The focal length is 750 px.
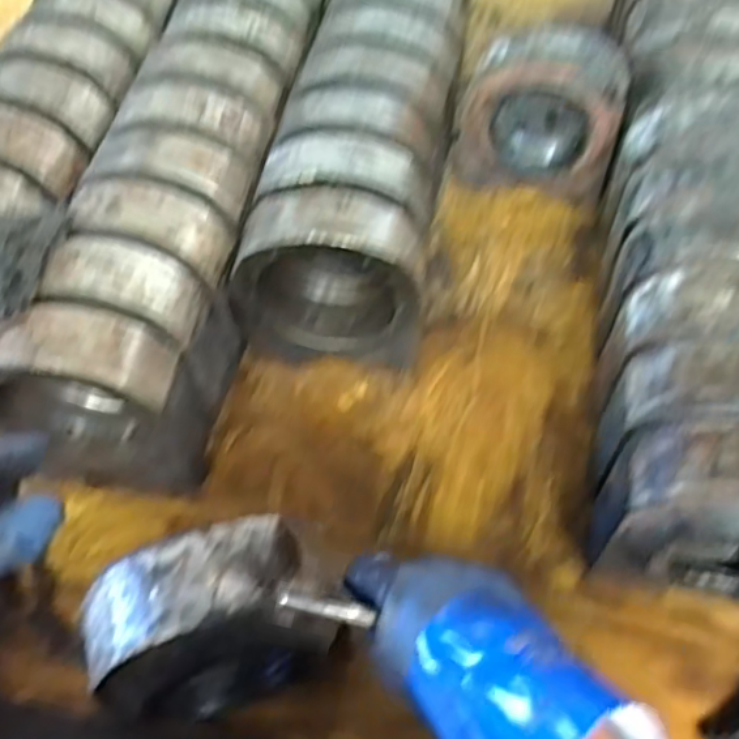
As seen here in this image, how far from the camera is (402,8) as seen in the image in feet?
3.66

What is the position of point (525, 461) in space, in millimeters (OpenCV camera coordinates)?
(197, 116, 953)

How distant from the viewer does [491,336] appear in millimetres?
1077

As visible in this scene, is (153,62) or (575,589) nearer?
(575,589)

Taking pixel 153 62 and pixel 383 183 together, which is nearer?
pixel 383 183

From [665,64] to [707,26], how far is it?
0.242 feet

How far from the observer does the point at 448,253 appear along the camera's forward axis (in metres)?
1.17

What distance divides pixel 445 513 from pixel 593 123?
0.61 m

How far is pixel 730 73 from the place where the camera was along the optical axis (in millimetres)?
1012

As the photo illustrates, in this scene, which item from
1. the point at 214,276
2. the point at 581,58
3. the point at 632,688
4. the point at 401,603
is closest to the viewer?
the point at 401,603

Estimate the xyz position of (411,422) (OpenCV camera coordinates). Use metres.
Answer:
(0.056, 0.070, 0.991)

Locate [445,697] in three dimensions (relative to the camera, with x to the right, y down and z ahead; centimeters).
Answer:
(3.8, 16.6, 38.0)

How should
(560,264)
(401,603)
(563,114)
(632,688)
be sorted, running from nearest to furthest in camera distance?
1. (401,603)
2. (632,688)
3. (560,264)
4. (563,114)

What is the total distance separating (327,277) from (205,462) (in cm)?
28.7

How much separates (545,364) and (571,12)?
101.9cm

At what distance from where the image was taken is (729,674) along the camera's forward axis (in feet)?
2.61

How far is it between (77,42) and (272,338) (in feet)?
1.73

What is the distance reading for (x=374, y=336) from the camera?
1.02 metres

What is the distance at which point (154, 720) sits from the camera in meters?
0.68

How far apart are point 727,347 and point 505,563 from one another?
33.9 cm

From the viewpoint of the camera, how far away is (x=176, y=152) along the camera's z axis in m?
0.96

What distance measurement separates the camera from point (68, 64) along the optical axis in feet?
3.54

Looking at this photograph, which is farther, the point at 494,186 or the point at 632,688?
the point at 494,186
